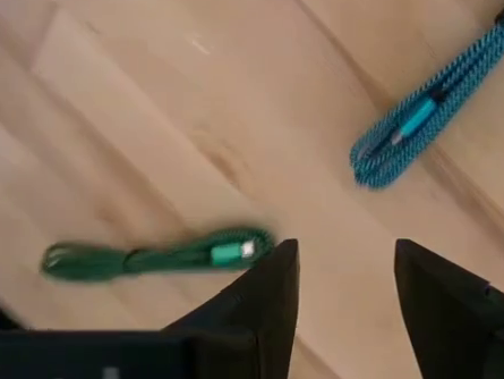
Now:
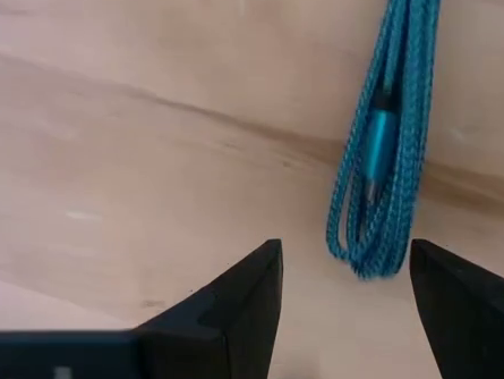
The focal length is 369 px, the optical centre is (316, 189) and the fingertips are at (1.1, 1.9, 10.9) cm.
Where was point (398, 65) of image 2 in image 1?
[457, 79]
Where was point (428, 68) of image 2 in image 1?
[470, 92]
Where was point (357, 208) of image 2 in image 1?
[384, 141]
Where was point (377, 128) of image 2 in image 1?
[423, 106]
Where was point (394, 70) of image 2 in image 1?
[453, 80]
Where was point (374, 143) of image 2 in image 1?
[416, 113]
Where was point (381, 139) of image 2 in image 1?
[423, 112]
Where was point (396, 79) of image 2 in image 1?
[451, 86]
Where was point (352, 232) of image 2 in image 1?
[369, 152]
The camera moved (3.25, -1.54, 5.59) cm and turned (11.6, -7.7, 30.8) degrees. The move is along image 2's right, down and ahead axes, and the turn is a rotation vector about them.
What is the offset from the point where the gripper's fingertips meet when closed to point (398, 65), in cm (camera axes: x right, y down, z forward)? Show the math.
Same point in image 1: (457, 79)
Lens distortion: small
Corrected for the turn = (457, 79) rotated by (-11.6, 7.7, -30.8) degrees = (447, 82)
Parallax in x = 447 - 398 = 49 px
Pixels from centre = 447 - 316 = 131 px
Depth = (focal length × move right - pixels from centre × move ahead) / parallax = (369 × 3.25 - 131 × 5.59) / 49 = (1199.25 - 732.29) / 49 = 466.96 / 49 = 9.5 cm
Right of the camera = (x - centre x) × depth / focal length = (398 - 316) × 9.5 / 369 = 2.1 cm
Down from the camera = (y - centre y) × depth / focal length = (65 - 189) × 9.5 / 369 = -3.2 cm
Offset = (right, down, depth) - fingertips = (2.1, -3.2, 9.5) - (1.1, 1.9, 10.9) = (1.0, -5.1, -1.4) cm
Would the fingertips close on that exact spot? no
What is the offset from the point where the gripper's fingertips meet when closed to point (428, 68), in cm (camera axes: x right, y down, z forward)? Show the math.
Same point in image 1: (470, 92)
Lens distortion: small
Corrected for the turn = (470, 92) rotated by (-11.6, 7.7, -30.8) degrees = (465, 85)
Parallax in x = 465 - 428 = 37 px
Pixels from centre = 465 - 316 = 149 px
Depth = (focal length × move right - pixels from centre × move ahead) / parallax = (369 × 3.25 - 149 × 5.59) / 37 = (1199.25 - 832.91) / 37 = 366.34 / 37 = 9.9 cm
Right of the camera = (x - centre x) × depth / focal length = (428 - 316) × 9.9 / 369 = 3.0 cm
Down from the camera = (y - centre y) × depth / focal length = (68 - 189) × 9.9 / 369 = -3.2 cm
Offset = (right, down, depth) - fingertips = (3.0, -3.2, 9.9) - (1.1, 1.9, 10.9) = (1.9, -5.1, -1.0) cm
Would the fingertips close on that exact spot? no
